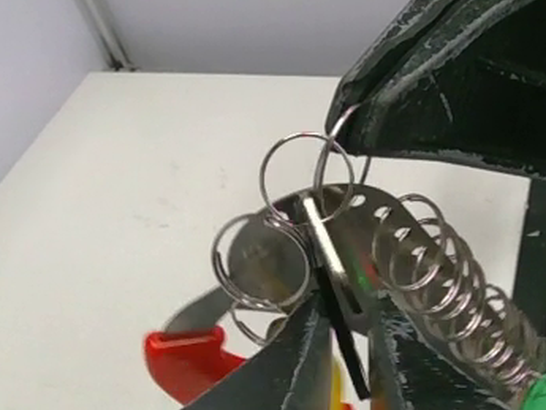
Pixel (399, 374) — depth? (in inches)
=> 3.7
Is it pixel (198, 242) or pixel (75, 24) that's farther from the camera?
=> pixel (75, 24)
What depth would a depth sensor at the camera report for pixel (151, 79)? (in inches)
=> 41.9
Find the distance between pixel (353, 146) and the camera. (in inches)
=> 5.3
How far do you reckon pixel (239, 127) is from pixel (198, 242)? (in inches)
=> 7.8
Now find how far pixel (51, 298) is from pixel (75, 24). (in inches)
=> 18.5
